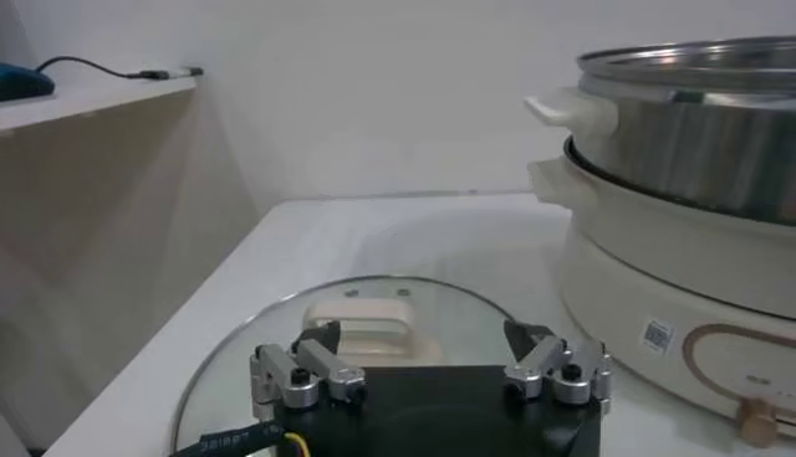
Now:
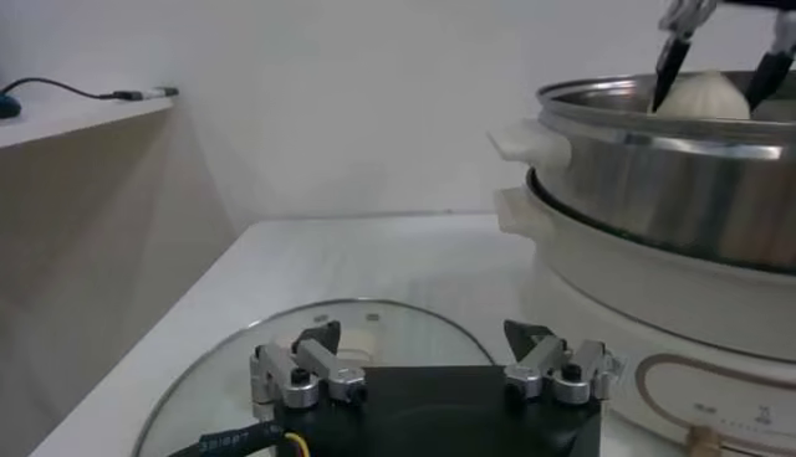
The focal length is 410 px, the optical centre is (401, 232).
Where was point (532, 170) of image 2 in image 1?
[570, 141]
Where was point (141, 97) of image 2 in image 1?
[167, 77]
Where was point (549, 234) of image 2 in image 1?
[589, 203]
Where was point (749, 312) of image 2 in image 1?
out of view
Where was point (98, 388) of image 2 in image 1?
[136, 359]
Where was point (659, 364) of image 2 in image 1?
[709, 335]
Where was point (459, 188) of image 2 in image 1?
[484, 166]
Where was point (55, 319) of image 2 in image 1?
[86, 299]
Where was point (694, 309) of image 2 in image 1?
[749, 276]
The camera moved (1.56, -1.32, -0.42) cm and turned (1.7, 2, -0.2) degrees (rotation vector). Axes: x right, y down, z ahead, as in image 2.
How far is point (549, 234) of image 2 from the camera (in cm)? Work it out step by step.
In image 1: (589, 203)
Lens distortion: small
With the camera's turn undone = (589, 203) rotated by (-1.7, -2, 0.2) degrees = (572, 216)
Shift in x = 572 - 549 = 23 px
Pixels from centre = 572 - 401 = 171 px
Depth = (focal length * move right - pixels from centre * move ahead) / shift = (410 * 1.56 - 171 * (-0.42)) / 23 = (639.6 - (-71.82)) / 23 = 711.42 / 23 = 30.9 cm
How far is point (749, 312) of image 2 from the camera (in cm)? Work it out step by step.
In image 1: out of view, so can't triangulate
Estimated depth ~ 22.0 cm
